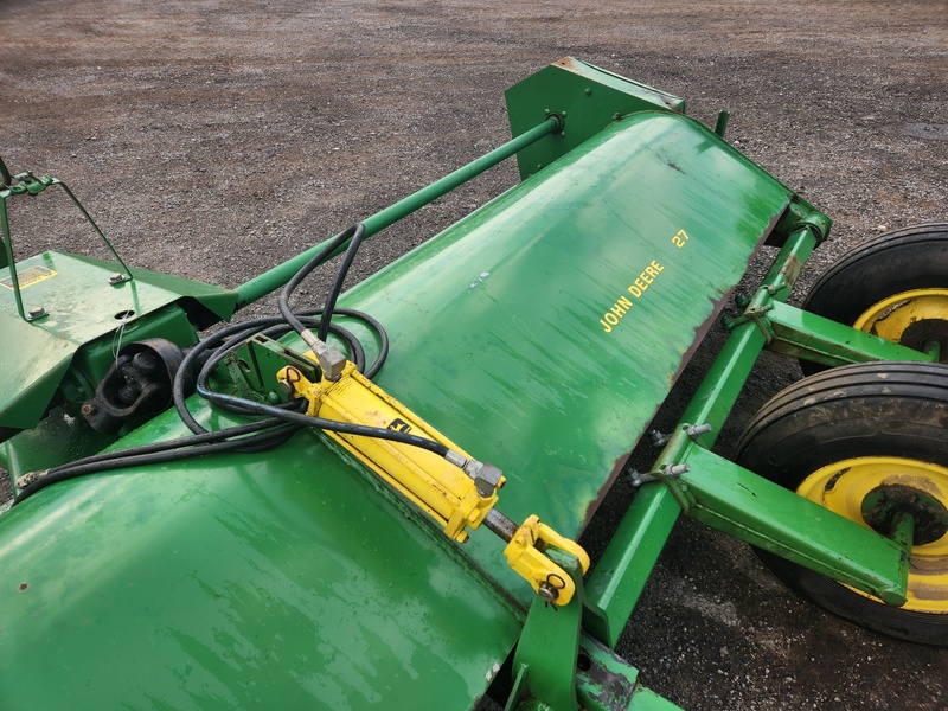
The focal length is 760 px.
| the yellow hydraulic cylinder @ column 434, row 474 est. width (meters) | 0.1 |
